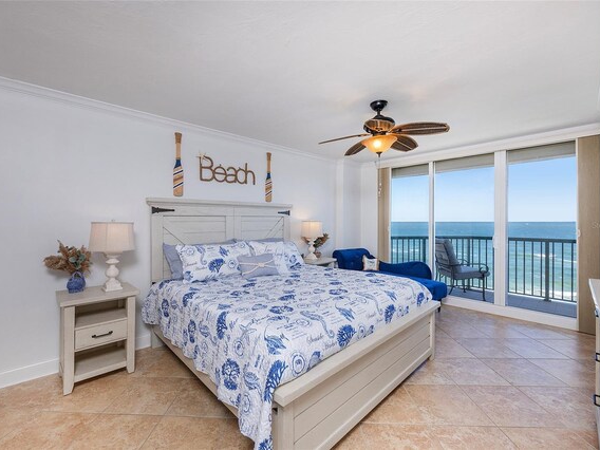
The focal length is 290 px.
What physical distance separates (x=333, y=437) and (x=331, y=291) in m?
0.99

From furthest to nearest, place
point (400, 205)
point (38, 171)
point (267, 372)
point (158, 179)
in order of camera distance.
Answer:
point (400, 205) > point (158, 179) > point (38, 171) > point (267, 372)

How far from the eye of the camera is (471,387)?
2355 mm

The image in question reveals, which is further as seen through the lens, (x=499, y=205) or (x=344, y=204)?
(x=344, y=204)

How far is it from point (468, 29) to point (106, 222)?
302cm

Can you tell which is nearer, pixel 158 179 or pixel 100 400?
pixel 100 400

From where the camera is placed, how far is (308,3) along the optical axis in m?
1.50

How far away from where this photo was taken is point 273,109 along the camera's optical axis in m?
2.89

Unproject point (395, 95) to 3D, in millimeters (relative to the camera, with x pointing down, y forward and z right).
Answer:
(-1154, 2588, 847)

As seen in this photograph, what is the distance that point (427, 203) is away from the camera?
4.89 meters

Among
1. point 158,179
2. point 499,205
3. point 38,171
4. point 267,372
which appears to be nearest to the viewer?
point 267,372

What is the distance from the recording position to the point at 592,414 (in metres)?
2.03

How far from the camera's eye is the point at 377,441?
1.77 metres

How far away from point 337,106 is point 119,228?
2275 millimetres

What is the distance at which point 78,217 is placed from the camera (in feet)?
8.42

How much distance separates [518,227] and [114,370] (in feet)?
16.9

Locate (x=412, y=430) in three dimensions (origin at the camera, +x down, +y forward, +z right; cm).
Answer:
(132, 186, 72)

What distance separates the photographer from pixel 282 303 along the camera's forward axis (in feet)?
6.59

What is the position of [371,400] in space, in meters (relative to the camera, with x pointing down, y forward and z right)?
(1.20, 1.98, 0.48)

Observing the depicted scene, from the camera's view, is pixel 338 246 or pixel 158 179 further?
pixel 338 246

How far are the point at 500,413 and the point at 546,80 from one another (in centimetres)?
255

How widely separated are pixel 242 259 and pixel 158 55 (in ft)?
6.17

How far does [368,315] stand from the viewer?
6.68 ft
